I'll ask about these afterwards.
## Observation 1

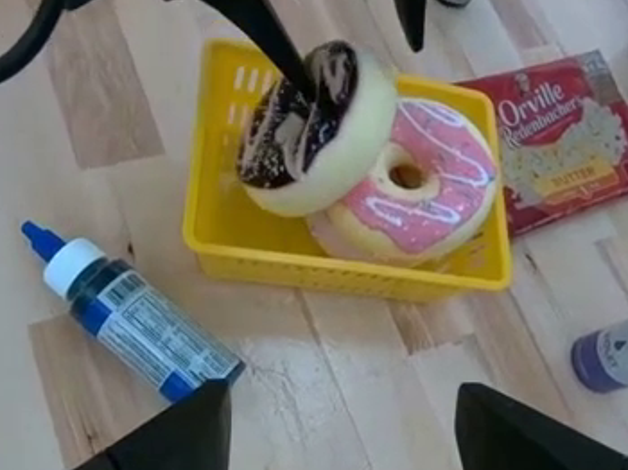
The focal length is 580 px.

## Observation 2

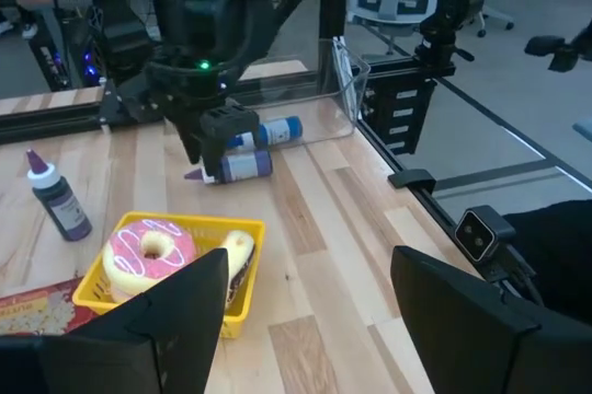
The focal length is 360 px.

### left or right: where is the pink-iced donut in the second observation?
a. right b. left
b

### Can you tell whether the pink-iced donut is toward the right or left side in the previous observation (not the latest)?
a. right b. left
a

